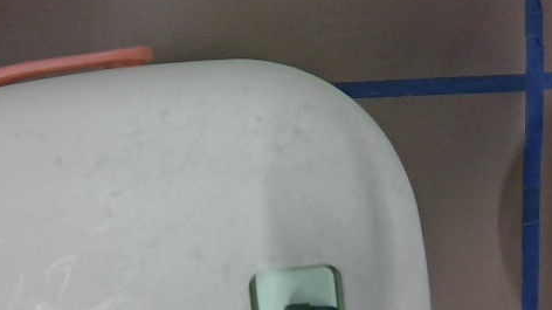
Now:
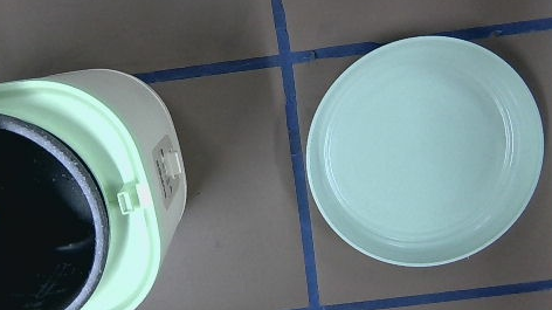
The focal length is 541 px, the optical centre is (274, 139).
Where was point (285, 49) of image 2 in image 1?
[536, 67]
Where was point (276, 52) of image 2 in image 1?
[522, 69]
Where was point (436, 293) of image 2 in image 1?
out of view
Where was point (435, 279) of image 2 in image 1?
out of view
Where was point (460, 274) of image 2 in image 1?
out of view
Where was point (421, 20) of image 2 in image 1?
out of view
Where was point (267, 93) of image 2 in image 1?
[499, 128]
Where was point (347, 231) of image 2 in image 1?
out of view
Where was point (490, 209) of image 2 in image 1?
out of view
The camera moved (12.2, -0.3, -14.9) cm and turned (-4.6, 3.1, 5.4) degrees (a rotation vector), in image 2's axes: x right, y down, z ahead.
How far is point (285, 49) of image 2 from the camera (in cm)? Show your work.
Same point in image 1: (536, 67)
Lens distortion: small
Without the rotation = (536, 67) rotated by (4.6, -3.1, -5.4) degrees = (495, 2)
Shift in x = 495 − 285 = 210 px
Pixels from centre = 495 − 274 = 221 px
Depth = (focal length × move right − pixels from centre × move ahead) ÷ shift = (541 × 12.2 − 221 × (-14.9)) ÷ 210 = (6600.2 − (-3292.9)) ÷ 210 = 9893.1 ÷ 210 = 47.1 cm
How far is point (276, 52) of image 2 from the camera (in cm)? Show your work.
Same point in image 1: (522, 69)
Lens distortion: small
Without the rotation = (522, 69) rotated by (4.6, -3.1, -5.4) degrees = (481, 5)
Shift in x = 481 − 276 = 205 px
Pixels from centre = 481 − 274 = 207 px
Depth = (focal length × move right − pixels from centre × move ahead) ÷ shift = (541 × 12.2 − 207 × (-14.9)) ÷ 205 = (6600.2 − (-3084.3)) ÷ 205 = 9684.5 ÷ 205 = 47.2 cm
